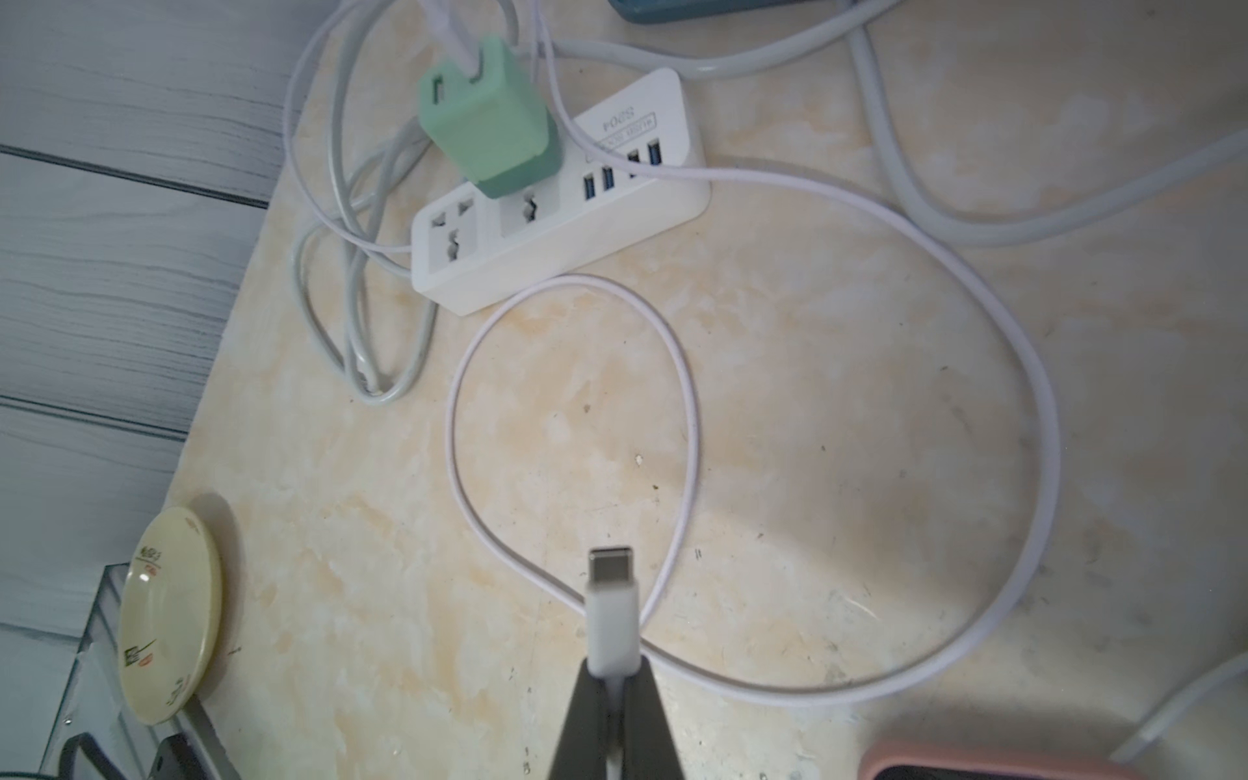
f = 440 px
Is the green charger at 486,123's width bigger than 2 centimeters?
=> yes
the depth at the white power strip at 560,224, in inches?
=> 7.6 inches
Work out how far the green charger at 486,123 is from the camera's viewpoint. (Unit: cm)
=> 16.9 centimeters
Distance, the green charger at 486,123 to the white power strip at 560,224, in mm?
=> 44 millimeters
